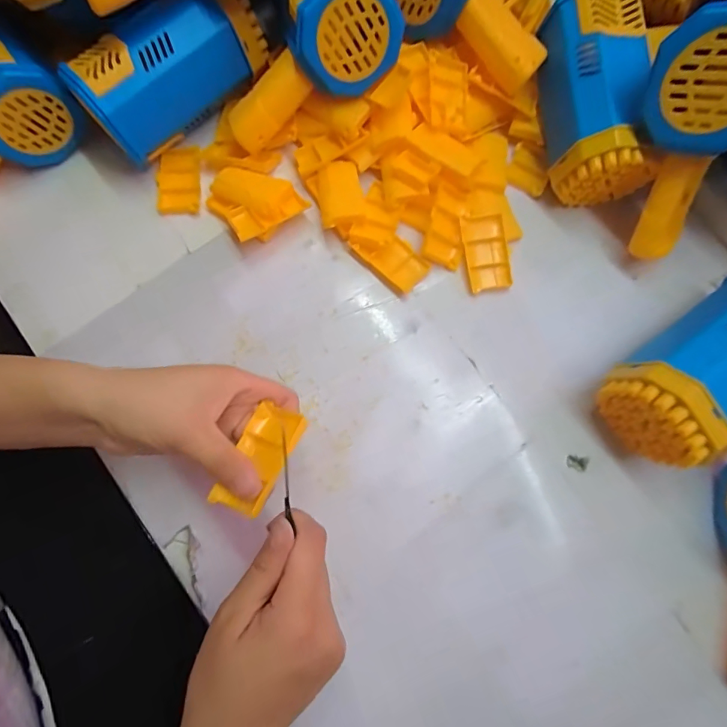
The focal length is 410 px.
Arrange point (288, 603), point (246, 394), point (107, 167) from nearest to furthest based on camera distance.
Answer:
point (288, 603) < point (246, 394) < point (107, 167)

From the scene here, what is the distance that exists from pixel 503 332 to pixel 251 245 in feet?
0.746

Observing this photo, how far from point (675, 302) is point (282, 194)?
0.341 metres

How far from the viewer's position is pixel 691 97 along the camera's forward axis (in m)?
0.265

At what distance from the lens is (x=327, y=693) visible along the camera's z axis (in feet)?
0.904

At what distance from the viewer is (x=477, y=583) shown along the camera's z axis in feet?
0.960

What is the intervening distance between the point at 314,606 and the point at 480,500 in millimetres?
151

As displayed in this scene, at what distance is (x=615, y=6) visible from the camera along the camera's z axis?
12.32 inches

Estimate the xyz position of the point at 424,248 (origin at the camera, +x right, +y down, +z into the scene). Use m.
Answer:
(0.051, -0.095, 0.339)

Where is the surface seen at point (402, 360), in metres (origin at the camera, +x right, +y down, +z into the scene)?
(0.032, -0.002, 0.334)

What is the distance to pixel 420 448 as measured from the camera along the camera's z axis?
0.316m

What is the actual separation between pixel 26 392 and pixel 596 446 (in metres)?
0.376

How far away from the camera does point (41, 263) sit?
36.1cm

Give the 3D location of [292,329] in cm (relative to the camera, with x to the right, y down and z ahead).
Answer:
(-5.9, -2.8, 34.0)

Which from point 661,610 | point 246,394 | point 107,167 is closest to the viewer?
point 246,394

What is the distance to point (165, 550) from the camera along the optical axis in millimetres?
298

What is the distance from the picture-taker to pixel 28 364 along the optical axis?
238 mm

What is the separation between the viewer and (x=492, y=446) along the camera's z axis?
0.315 m

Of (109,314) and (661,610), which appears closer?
(661,610)

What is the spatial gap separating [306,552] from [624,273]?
0.338m

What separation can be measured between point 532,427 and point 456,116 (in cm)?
26.5

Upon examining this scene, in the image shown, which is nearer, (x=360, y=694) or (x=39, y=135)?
(x=360, y=694)
